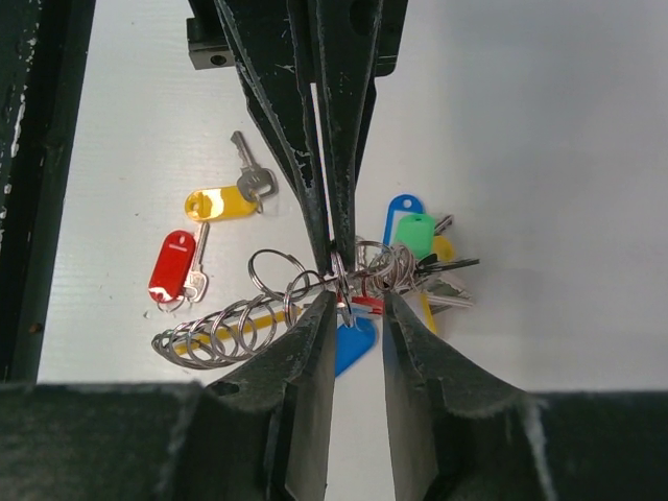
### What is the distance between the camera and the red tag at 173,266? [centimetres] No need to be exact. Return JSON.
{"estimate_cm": 30}

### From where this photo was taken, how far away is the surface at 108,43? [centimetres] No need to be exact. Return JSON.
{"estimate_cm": 34}

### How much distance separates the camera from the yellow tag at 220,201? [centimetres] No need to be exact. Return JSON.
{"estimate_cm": 30}

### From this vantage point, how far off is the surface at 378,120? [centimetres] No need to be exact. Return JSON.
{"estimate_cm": 30}

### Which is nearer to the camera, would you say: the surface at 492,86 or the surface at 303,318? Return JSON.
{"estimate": "surface at 303,318"}

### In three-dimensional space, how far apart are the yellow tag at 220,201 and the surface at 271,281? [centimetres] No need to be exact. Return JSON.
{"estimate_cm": 6}

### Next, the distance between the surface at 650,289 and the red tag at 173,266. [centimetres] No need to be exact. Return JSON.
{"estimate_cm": 30}

